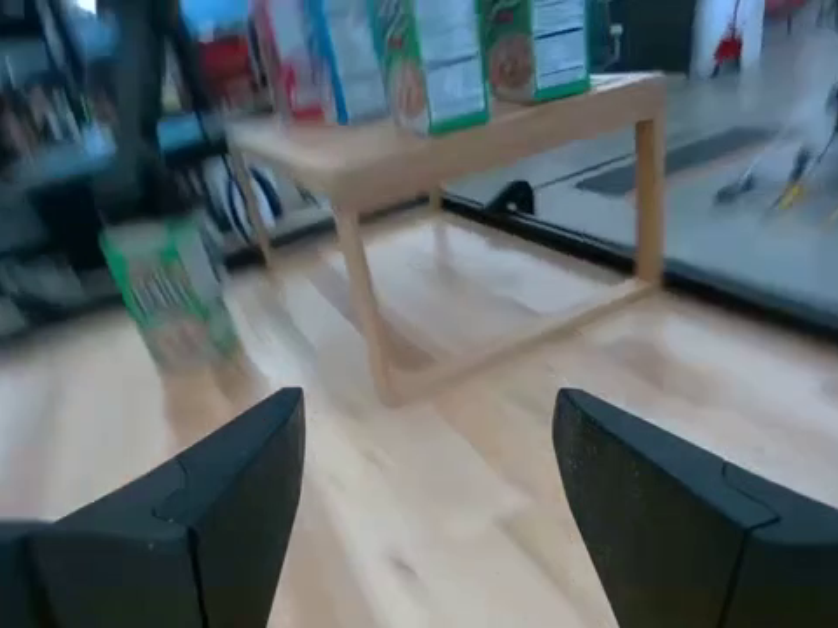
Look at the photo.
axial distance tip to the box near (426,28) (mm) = 269
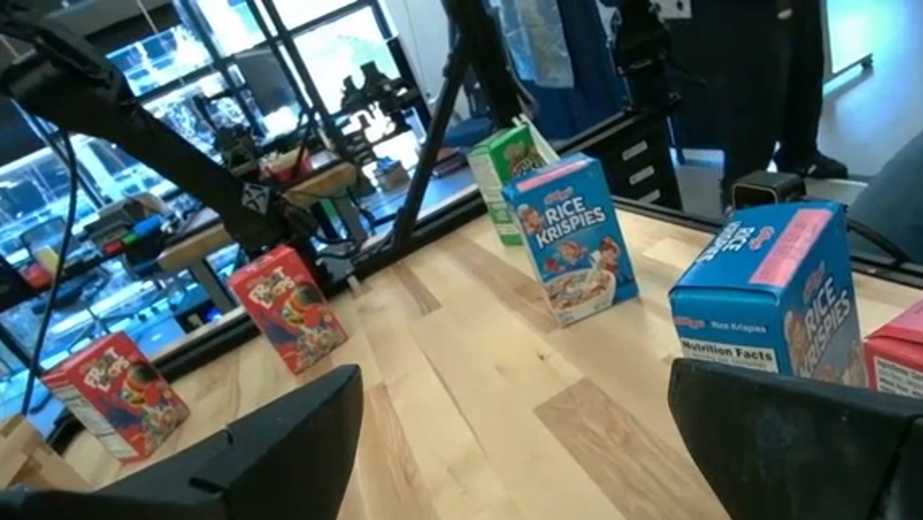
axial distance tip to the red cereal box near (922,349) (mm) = 29
